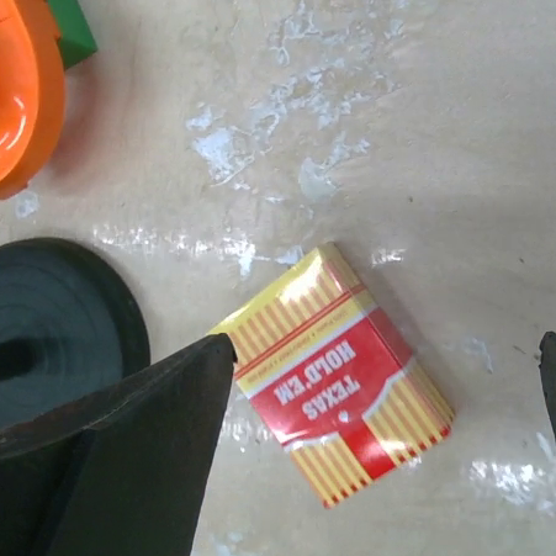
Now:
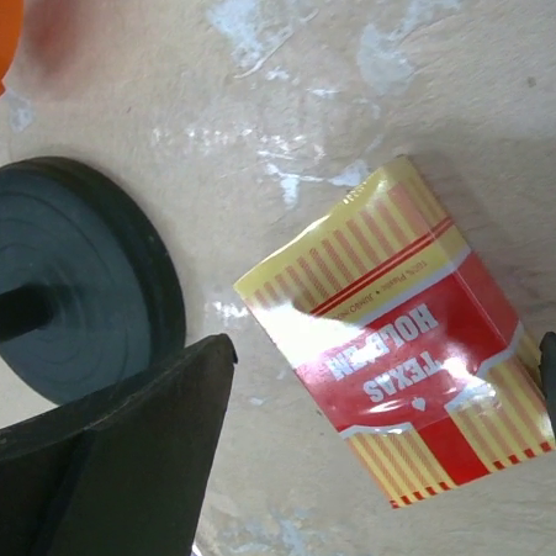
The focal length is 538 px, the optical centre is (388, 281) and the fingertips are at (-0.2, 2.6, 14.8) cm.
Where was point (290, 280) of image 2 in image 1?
[249, 328]
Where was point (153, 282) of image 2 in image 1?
[129, 336]
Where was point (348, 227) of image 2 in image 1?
[292, 289]
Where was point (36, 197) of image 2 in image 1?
[38, 267]
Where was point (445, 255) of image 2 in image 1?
[360, 307]
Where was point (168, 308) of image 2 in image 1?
[138, 357]
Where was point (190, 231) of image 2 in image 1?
[162, 296]
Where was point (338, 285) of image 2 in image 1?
[285, 330]
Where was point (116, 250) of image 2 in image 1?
[102, 309]
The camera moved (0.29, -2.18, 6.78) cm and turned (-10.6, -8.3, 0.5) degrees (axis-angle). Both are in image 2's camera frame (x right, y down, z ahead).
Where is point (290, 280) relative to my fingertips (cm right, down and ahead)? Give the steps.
Same point in image 1: (249, 328)
Lens distortion: small
With the camera's turn undone = (249, 328) rotated by (10.6, 8.3, -0.5) degrees = (330, 229)
Shift in y = 229 − 280 = -51 px
Pixels from centre = 229 − 281 = -52 px
Depth = (focal length × move down − pixels from centre × move ahead) / shift = (538 × (-2.18) − (-52) × 6.78) / (-51) = (-1172.84 − (-352.56)) / (-51) = -820.28 / (-51) = 16.1 cm
Right of the camera = (x − centre x) × depth / focal length = (290 − 388) × 16.1 / 538 = -2.9 cm
Down from the camera = (y − centre y) × depth / focal length = (280 − 281) × 16.1 / 538 = 0.0 cm
Offset = (right, down, depth) − fingertips = (-2.9, 0.0, 16.1) − (-0.2, 2.6, 14.8) = (-2.7, -2.6, 1.3) cm
Between the fingers? no
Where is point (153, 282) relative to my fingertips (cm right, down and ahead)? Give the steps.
Same point in image 1: (129, 336)
Lens distortion: small
With the camera's turn undone = (129, 336) rotated by (10.6, 8.3, -0.5) degrees = (220, 238)
Shift in x = 220 − 153 = 67 px
Pixels from centre = 220 − 388 = -168 px
Depth = (focal length × move right − pixels from centre × move ahead) / shift = (538 × 0.29 − (-168) × 6.78) / 67 = (156.02 − (-1139.04)) / 67 = 1295.06 / 67 = 19.3 cm
Right of the camera = (x − centre x) × depth / focal length = (153 − 388) × 19.3 / 538 = -8.4 cm
Down from the camera = (y − centre y) × depth / focal length = (282 − 281) × 19.3 / 538 = 0.0 cm
Offset = (right, down, depth) − fingertips = (-8.4, 0.0, 19.3) − (-0.2, 2.6, 14.8) = (-8.2, -2.6, 4.5) cm
Between the fingers? no
